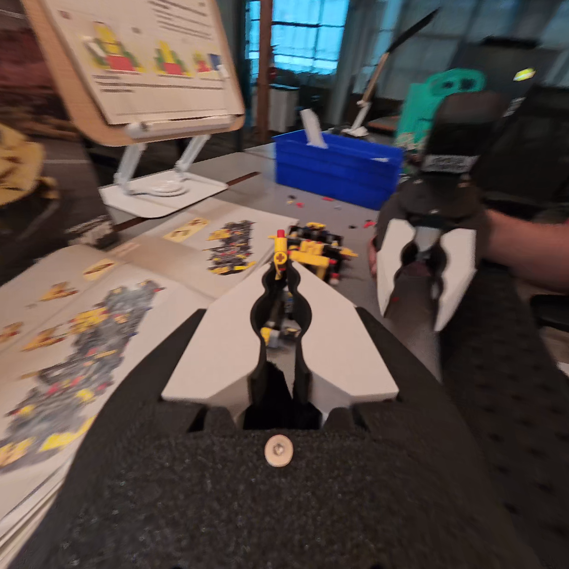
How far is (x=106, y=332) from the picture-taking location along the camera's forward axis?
0.719 feet

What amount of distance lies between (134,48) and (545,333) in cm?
185.7

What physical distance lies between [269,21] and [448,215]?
4782 millimetres

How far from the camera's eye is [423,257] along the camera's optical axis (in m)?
0.267

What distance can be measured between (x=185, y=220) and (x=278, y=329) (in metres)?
0.285

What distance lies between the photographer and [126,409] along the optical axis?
61 millimetres

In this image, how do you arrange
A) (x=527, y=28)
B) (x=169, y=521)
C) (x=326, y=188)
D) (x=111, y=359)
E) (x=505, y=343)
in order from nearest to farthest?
1. (x=169, y=521)
2. (x=111, y=359)
3. (x=505, y=343)
4. (x=326, y=188)
5. (x=527, y=28)

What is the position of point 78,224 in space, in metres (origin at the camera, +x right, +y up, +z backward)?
(-0.250, 0.073, -0.290)

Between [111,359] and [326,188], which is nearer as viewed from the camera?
[111,359]

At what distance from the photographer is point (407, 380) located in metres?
0.068

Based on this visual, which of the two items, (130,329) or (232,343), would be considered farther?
(130,329)

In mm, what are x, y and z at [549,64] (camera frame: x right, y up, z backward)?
(4608, 3820, -4149)

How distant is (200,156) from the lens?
2.950 metres

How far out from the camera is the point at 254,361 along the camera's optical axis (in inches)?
2.87

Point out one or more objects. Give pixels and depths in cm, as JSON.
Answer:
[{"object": "sheet", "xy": [148, 61], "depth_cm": 33.2}, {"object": "blue bin", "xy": [335, 172], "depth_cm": 53.0}]

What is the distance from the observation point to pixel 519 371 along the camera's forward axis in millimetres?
220

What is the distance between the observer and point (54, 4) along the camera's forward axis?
25.2 centimetres

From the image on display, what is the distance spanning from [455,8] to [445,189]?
7284mm
